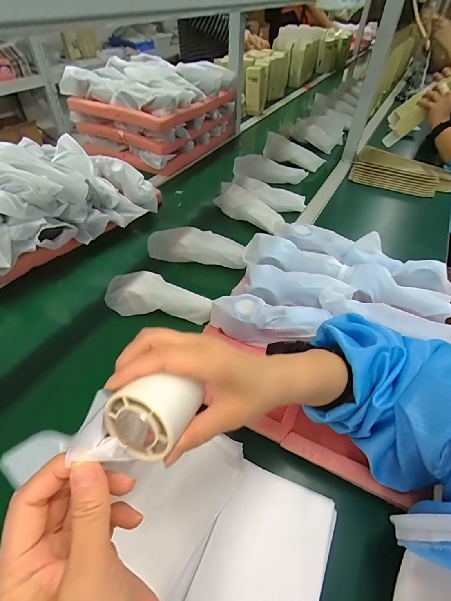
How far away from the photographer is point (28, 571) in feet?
0.50

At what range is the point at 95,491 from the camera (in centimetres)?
17.4

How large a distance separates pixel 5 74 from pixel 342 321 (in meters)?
2.67

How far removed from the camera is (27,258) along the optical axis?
0.60m

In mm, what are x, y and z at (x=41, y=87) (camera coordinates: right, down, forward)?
(-1272, -1467, 2138)

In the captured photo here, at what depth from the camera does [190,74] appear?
0.92m

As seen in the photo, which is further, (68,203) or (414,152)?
(414,152)

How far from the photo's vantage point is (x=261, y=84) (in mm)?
1227

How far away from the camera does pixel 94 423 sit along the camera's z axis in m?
0.20

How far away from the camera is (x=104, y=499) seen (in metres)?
0.17

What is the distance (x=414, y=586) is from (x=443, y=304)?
379 mm

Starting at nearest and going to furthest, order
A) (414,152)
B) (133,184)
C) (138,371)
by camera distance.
(138,371)
(133,184)
(414,152)

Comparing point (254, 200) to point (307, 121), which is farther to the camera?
point (307, 121)

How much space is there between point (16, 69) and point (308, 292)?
100.43 inches

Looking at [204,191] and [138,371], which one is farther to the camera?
[204,191]

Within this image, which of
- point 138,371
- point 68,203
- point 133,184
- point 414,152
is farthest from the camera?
point 414,152

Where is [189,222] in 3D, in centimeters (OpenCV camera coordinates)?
(-12.7, -27.7, 110.2)

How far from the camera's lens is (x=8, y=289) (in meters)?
0.60

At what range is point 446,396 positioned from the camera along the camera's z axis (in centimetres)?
25.7

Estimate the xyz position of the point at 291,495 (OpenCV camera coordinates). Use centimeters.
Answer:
(7.4, 21.9, 34.8)

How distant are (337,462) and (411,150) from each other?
1.41m

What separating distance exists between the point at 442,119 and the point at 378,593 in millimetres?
1532

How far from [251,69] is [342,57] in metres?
1.25
